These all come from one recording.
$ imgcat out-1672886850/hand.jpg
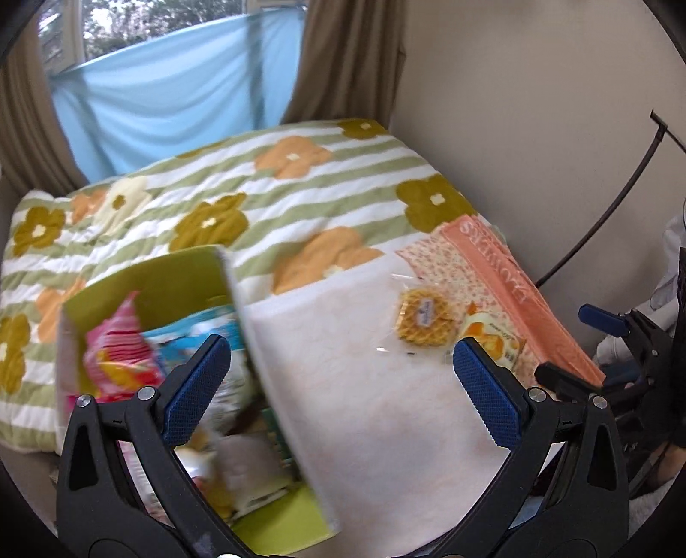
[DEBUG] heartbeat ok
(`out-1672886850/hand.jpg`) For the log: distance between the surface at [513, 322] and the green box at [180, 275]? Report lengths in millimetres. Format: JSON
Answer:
{"result_mm": 438}
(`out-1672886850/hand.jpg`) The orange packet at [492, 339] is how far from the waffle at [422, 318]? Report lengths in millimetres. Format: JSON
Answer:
{"result_mm": 89}
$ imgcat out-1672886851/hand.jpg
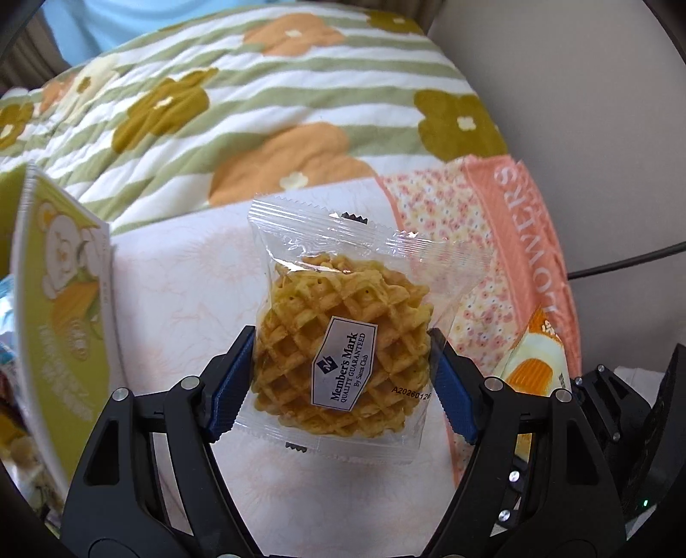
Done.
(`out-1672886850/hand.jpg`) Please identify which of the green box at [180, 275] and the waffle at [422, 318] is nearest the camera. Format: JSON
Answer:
{"result": "green box"}
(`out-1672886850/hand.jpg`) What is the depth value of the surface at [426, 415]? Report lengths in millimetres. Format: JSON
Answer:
{"result_mm": 245}
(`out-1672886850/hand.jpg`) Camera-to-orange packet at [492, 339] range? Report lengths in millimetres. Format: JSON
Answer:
{"result_mm": 252}
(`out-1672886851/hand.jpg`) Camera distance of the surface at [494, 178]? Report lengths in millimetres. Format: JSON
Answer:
{"result_mm": 225}
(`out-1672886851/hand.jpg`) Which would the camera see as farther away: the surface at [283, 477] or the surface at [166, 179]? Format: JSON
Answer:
{"result": "surface at [166, 179]"}
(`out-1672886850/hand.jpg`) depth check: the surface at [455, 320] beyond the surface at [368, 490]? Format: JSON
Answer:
{"result": true}
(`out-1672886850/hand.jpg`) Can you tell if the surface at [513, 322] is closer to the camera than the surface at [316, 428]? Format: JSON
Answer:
{"result": false}
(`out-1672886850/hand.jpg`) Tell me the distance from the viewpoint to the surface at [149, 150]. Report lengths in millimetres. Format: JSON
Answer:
{"result_mm": 784}
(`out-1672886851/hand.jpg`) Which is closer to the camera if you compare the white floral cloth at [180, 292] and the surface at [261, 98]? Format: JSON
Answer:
{"result": "white floral cloth at [180, 292]"}
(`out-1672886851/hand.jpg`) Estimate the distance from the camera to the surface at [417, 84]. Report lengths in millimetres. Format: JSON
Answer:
{"result_mm": 462}
